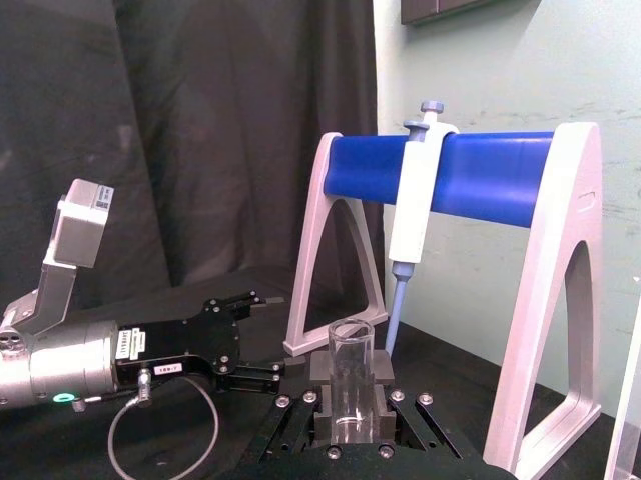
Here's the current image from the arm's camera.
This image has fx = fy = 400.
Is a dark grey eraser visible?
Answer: no
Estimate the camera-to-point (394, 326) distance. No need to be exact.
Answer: approximately 359 millimeters
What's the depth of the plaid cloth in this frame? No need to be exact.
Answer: I can't see the plaid cloth here.
